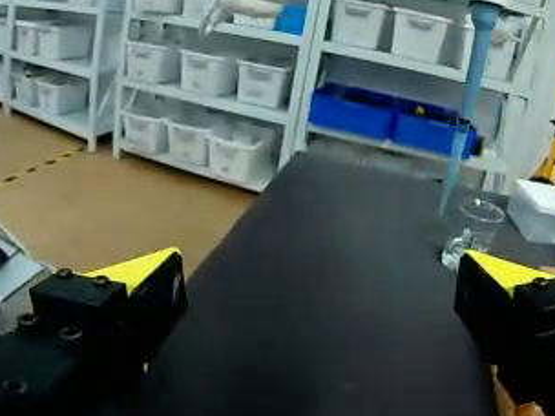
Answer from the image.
1. In this photo, does the spot at pixel (83, 119) lie less than 4 meters from the point the shot was taken from? Reply YES or NO.
YES
2. Camera-to-spot at pixel (212, 356) range? Measure in m. Digits only.
0.301
3. What's the distance from my viewpoint to the spot at pixel (398, 238)? Measure in m. Digits only.
0.520
4. how far apart the spot at pixel (53, 267) and the spot at pixel (466, 400)
Measure in m. Digits only.
1.561
